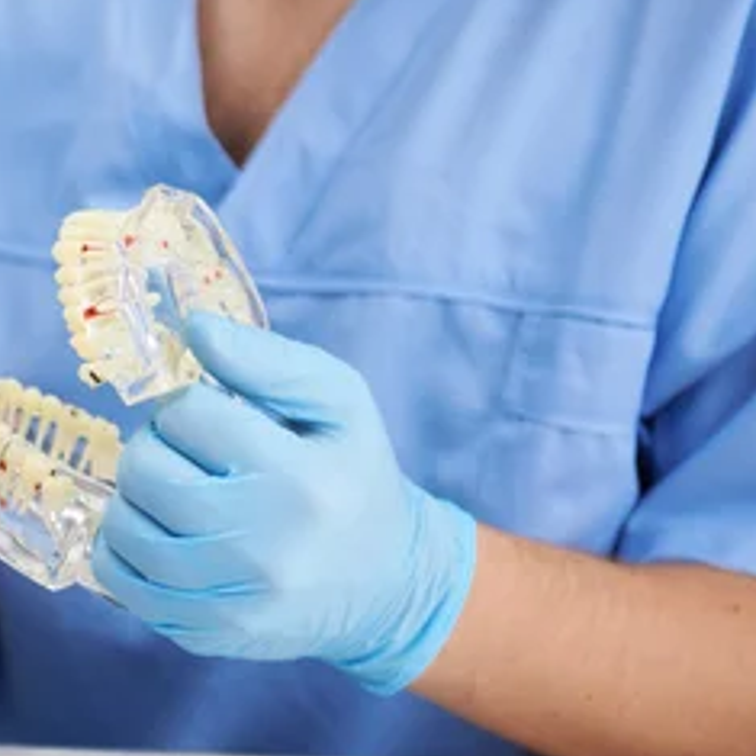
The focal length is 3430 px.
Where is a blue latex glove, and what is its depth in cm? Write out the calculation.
Position in the image: (284, 519)
Edge pixels: (156, 416), (442, 645)
Size in pixels = sqrt((442 - 156)**2 + (645 - 416)**2) = 366 px
True size ~ 12.0 cm
Distance from the camera = focal length * true size / size in pixels = 3430 * 12.0 / 366 = 112.5 cm
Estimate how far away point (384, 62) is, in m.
1.290
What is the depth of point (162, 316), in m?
1.157
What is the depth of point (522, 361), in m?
1.253
